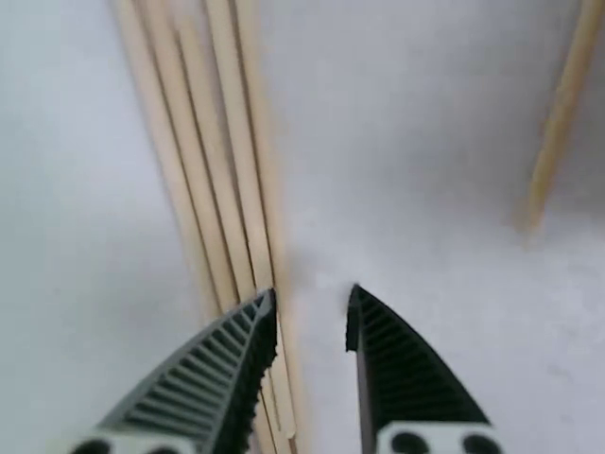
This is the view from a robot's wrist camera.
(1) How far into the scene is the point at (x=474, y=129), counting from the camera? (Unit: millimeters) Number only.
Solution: 125
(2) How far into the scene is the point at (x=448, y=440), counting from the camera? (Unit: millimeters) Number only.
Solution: 75
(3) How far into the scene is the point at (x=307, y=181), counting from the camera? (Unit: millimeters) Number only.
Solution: 133
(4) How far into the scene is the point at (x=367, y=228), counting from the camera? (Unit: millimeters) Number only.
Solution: 138
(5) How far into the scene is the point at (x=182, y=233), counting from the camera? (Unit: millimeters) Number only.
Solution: 140
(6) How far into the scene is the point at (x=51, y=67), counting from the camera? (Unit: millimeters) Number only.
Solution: 122
